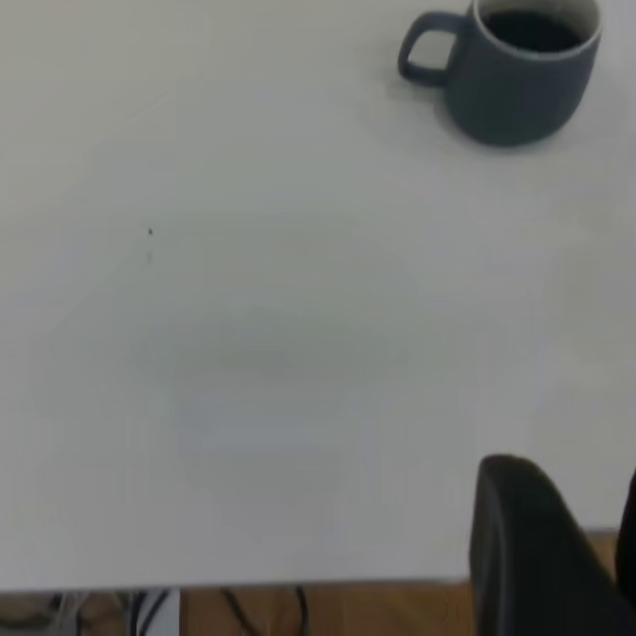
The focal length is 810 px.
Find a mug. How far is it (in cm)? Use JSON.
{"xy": [508, 73], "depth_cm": 51.4}
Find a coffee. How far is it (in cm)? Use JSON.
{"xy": [533, 31], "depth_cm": 56.8}
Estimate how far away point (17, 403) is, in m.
0.508
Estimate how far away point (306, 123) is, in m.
0.599
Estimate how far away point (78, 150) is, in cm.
59.2
